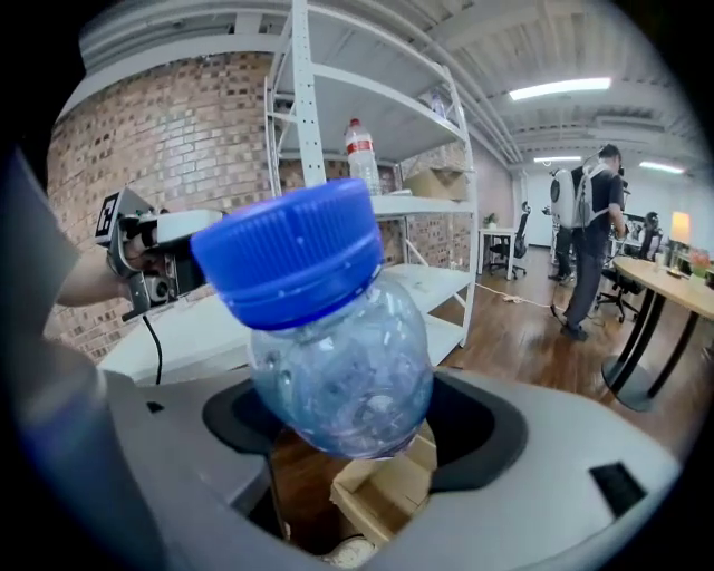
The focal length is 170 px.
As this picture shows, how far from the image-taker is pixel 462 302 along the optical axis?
3.552ft

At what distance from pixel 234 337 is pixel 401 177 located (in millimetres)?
1469

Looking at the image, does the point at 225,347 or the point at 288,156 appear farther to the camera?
the point at 288,156

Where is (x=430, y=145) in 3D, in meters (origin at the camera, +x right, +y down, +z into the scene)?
(0.455, -0.853, 0.829)

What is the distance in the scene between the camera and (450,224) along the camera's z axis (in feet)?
5.970

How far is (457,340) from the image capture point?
1.038 meters

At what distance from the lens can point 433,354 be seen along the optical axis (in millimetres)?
939

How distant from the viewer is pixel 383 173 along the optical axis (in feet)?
3.889

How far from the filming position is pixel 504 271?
7.890 ft

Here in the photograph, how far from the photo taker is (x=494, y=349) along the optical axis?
3.419ft

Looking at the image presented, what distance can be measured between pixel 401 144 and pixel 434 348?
1.287 m

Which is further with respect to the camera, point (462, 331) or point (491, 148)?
point (491, 148)

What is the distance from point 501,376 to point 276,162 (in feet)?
6.132

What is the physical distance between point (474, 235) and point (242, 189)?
53.32 inches

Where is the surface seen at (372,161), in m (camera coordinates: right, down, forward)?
(0.052, -0.418, 0.505)

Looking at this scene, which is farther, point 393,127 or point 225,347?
point 393,127

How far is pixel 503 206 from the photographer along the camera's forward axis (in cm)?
313.9

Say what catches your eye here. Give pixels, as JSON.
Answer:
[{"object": "box", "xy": [385, 491]}]
